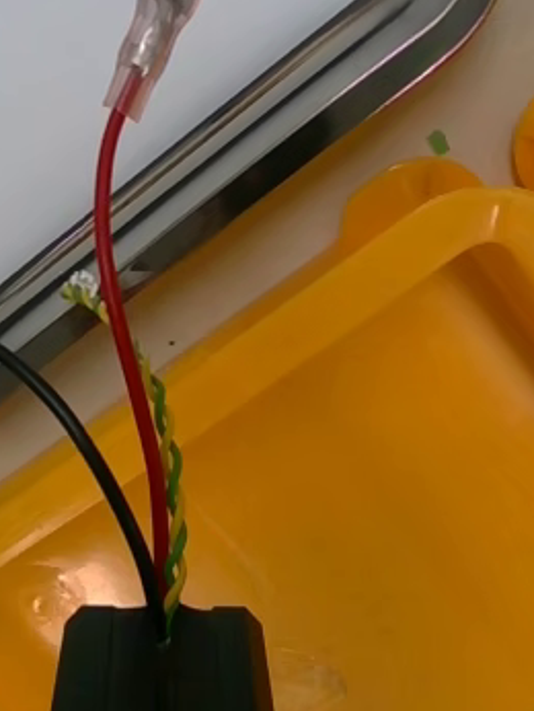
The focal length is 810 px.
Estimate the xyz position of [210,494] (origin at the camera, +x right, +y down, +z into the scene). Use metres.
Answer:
(-0.021, 0.050, 0.308)

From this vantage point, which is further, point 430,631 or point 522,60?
point 430,631

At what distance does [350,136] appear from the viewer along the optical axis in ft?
0.84

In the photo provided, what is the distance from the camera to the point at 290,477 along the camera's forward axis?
30.7cm

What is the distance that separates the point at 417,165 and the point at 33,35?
12.7 cm

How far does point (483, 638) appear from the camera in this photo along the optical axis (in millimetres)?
342

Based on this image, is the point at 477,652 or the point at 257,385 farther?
the point at 477,652

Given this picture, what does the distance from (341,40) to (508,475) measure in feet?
0.55

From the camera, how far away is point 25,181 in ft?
0.83

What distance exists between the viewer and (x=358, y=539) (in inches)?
12.57

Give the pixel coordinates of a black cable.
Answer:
(29, 372)

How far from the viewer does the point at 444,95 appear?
253mm

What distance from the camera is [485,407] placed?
0.30 metres

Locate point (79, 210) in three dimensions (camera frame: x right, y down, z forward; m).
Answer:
(-0.061, -0.047, 0.257)

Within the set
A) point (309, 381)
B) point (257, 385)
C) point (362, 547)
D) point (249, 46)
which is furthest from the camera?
point (362, 547)

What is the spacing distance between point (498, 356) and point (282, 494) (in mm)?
91

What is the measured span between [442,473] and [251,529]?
7.2 centimetres

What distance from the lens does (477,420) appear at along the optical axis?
0.30 metres
